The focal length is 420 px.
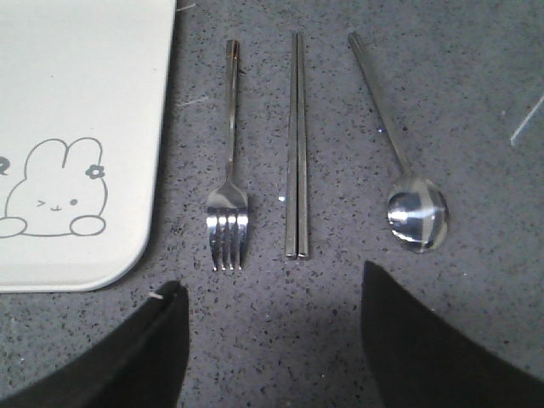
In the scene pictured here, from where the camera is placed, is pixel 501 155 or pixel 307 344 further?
pixel 501 155

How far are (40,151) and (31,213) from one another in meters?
0.045

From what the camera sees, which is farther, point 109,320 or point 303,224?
point 303,224

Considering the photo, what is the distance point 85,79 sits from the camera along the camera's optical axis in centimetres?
30.6

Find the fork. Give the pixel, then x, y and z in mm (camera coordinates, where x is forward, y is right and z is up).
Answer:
(229, 169), at (265, -26, 16)

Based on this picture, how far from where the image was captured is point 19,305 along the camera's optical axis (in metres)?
0.230

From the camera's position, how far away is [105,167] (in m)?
0.270

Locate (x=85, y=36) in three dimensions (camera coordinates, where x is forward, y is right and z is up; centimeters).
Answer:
(32.7, -14.2, 12.2)

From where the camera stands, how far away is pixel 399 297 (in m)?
0.097

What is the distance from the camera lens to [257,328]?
8.87 inches

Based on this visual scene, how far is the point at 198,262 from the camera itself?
24.3 cm

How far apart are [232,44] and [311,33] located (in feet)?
0.210

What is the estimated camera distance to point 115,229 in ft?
0.816

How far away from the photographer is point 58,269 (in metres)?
0.237

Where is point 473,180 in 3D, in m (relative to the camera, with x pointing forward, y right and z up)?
(0.271, 0.131, 0.009)

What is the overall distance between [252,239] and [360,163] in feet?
0.292

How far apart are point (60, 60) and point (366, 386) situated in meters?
0.301

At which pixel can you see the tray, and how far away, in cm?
[77, 127], 28.5 cm

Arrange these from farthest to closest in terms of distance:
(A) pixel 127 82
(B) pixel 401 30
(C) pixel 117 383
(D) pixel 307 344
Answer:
(B) pixel 401 30 → (A) pixel 127 82 → (D) pixel 307 344 → (C) pixel 117 383
